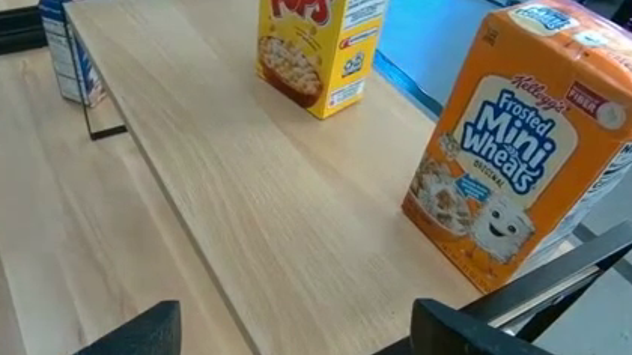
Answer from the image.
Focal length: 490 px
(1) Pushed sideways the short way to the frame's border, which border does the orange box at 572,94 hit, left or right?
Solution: Right.
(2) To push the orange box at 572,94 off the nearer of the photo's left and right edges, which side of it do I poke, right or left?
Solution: Left.
